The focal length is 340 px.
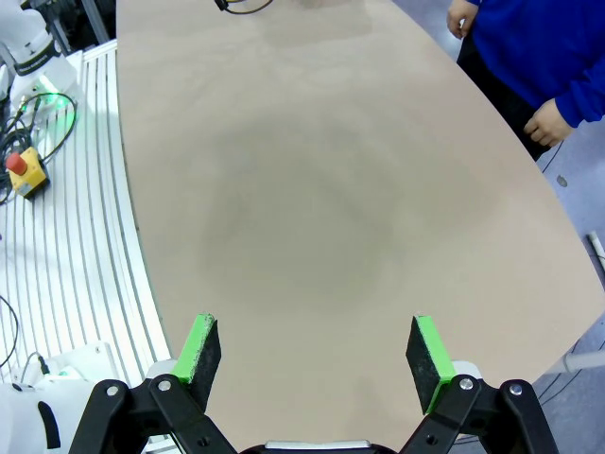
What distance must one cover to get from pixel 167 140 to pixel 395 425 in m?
0.472

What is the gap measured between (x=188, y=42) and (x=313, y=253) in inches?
18.37

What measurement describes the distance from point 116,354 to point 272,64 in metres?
0.539

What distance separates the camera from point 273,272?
1.272 ft

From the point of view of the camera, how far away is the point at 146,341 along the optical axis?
484 millimetres

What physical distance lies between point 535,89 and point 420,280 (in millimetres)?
584

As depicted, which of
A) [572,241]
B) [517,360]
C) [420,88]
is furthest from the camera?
[420,88]

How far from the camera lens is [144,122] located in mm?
466

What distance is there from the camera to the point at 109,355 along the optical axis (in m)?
0.463

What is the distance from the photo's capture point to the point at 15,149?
1.981 ft

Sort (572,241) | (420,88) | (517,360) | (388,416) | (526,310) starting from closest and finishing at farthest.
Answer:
(388,416) < (517,360) < (526,310) < (572,241) < (420,88)

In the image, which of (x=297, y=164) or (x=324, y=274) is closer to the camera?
(x=324, y=274)

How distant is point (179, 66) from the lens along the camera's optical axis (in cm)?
51.4

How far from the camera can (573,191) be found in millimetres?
1574

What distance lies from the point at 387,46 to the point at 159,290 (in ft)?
1.817

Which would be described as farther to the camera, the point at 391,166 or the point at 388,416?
the point at 391,166

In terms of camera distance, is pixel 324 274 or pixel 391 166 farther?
pixel 391 166

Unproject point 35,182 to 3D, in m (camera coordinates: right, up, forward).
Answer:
(-0.562, 0.109, 0.552)

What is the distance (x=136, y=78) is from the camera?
50.5cm

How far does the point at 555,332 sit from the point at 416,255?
0.239 meters

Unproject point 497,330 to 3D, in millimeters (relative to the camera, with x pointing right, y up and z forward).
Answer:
(243, -121, 369)

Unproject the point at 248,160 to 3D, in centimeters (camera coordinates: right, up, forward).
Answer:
(-7.4, 9.8, 44.3)

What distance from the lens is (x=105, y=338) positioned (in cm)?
48.1
